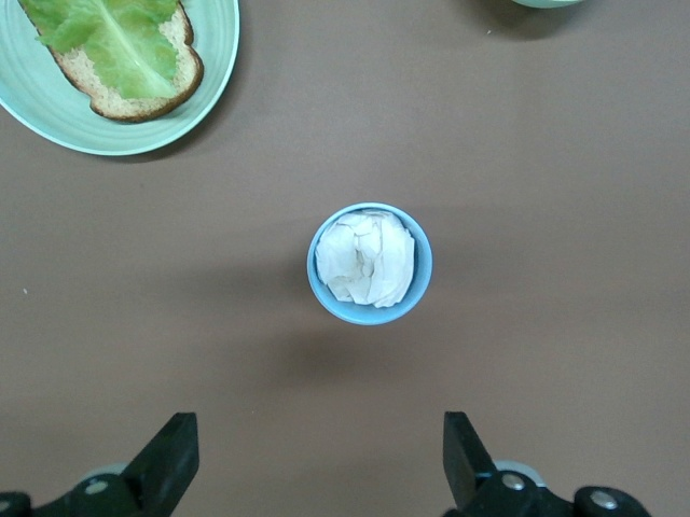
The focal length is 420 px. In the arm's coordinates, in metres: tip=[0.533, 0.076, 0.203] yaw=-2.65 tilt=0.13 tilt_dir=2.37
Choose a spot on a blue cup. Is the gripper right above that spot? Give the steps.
Blue cup: pixel (360, 315)
Where the gripper would land: (327, 284)
Offset right in the image ≈ 0.023 m
Offset up in the image ≈ 0.001 m
Image right, in the arm's axes = (cos(yaw), sin(yaw)) = (cos(-2.65), sin(-2.65)) = (-0.882, -0.472)
Image up, in the arm's axes = (-sin(yaw), cos(yaw)) = (0.472, -0.882)
Move = offset right × image right + offset up × image up = 0.023 × (-0.882, -0.472) + 0.001 × (0.472, -0.882) = (-0.020, -0.012) m
Target = tip + move = (0.533, 0.076) + (-0.020, -0.012) = (0.513, 0.064) m
Length of the move = √((-0.020)² + (-0.012)²) = 0.023 m
Lined up (within 0.02 m)? 0.023 ≥ 0.02, so no
